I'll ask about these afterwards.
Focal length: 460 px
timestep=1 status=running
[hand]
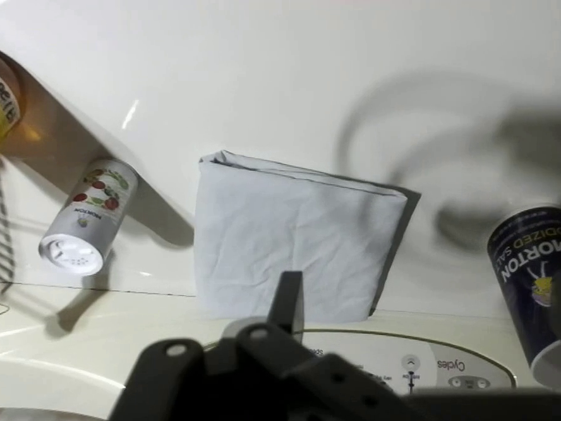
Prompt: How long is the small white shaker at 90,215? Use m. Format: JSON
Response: {"value_m": 0.094}

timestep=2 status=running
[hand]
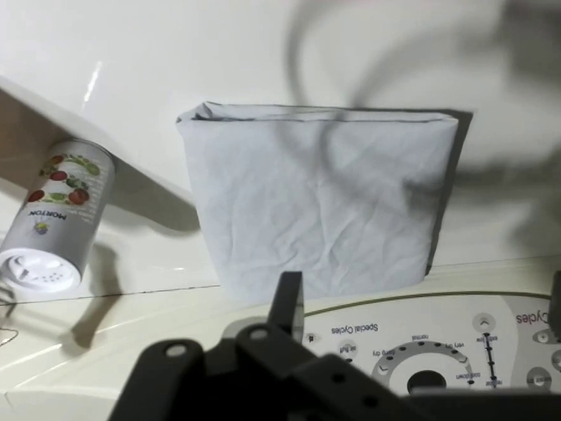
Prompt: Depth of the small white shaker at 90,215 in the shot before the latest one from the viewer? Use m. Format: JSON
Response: {"value_m": 0.322}

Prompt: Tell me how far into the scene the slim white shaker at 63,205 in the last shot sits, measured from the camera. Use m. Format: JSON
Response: {"value_m": 0.256}

